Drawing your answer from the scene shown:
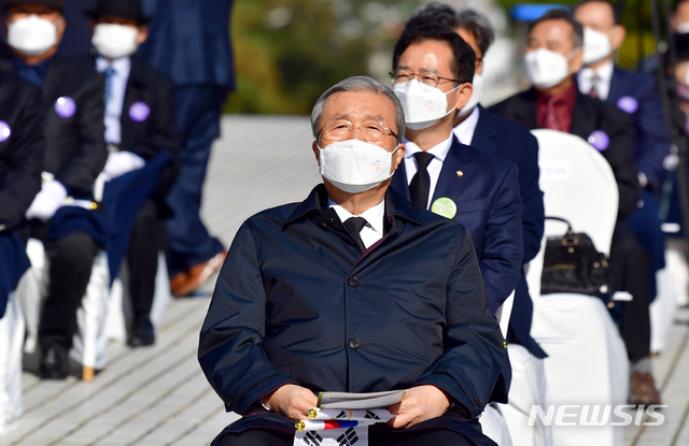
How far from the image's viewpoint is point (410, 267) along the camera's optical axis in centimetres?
669

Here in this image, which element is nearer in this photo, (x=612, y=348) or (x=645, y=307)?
(x=612, y=348)

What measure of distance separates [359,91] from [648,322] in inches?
220

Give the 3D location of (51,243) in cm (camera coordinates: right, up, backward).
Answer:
(-153, -11, -1183)

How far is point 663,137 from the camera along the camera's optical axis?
1403 cm

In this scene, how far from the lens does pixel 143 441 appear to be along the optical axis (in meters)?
9.86

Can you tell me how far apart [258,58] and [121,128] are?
36209 millimetres

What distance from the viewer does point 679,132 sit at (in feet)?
48.3

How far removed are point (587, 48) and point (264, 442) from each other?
8.52 m

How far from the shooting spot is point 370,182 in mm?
6863

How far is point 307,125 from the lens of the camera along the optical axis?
30.1 meters

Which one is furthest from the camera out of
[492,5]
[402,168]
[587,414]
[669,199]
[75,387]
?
[492,5]

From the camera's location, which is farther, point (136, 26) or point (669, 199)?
point (669, 199)

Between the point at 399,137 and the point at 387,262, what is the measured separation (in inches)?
21.9

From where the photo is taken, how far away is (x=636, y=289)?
1232 cm

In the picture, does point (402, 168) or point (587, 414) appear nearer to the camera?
point (402, 168)

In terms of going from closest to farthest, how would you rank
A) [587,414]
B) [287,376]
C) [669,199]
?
[287,376] < [587,414] < [669,199]

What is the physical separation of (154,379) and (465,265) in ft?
17.3

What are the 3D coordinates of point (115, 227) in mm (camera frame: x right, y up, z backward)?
(-1261, -24, -12500)

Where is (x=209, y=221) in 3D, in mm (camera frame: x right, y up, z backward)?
(-1194, 10, -20047)

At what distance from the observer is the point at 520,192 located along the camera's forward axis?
881cm

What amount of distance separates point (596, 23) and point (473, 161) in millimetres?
6660

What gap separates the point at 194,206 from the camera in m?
16.7
